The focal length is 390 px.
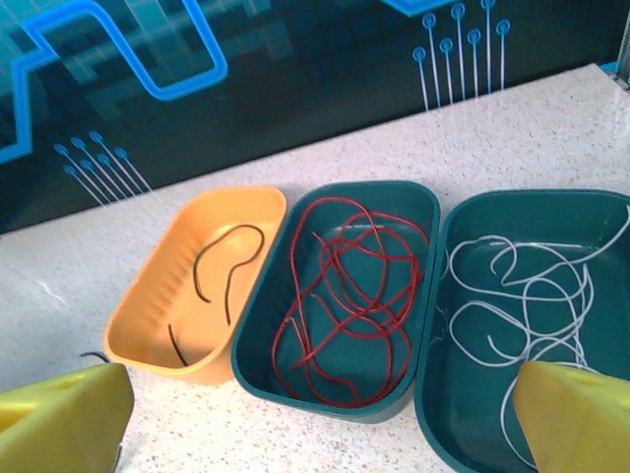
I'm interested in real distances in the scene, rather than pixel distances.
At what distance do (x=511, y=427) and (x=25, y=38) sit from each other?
71.9 cm

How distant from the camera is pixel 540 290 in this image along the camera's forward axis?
0.347 meters

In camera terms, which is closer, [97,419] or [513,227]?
[97,419]

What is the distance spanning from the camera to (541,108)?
507 millimetres

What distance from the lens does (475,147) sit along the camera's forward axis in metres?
0.501

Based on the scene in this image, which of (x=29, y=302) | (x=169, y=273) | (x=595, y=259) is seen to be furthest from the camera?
(x=29, y=302)

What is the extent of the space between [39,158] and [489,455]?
2.529ft

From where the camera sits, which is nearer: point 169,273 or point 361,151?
point 169,273

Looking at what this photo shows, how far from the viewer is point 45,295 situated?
60.2 cm

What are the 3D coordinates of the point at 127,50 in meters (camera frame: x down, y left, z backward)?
(-0.263, 0.262, -0.529)

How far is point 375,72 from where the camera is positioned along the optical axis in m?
0.551

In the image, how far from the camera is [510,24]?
50.2cm

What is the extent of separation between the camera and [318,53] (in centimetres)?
53.2

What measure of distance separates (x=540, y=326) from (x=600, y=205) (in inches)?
4.51

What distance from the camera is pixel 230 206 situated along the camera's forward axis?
524mm

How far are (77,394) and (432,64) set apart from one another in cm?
58.3

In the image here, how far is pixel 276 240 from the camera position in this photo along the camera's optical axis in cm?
41.3

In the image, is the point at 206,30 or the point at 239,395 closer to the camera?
the point at 239,395

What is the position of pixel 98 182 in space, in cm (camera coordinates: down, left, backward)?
(-10.4, 39.4, -69.3)

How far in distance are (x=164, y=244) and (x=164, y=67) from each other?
0.261m

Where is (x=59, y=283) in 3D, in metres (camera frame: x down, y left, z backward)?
(0.069, 0.412, -0.612)

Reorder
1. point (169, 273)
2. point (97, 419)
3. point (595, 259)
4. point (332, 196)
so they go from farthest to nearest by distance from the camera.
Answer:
point (169, 273) > point (332, 196) > point (595, 259) > point (97, 419)

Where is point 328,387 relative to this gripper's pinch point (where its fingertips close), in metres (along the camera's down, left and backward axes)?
(0.101, -0.010, -0.262)

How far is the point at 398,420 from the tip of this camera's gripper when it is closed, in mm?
266

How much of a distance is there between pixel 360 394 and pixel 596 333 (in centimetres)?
20.0

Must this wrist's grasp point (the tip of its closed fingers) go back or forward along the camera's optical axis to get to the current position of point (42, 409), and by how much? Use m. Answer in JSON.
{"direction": "back", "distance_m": 0.023}

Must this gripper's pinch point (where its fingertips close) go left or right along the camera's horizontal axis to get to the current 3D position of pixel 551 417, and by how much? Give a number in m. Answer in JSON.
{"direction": "right", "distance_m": 0.048}
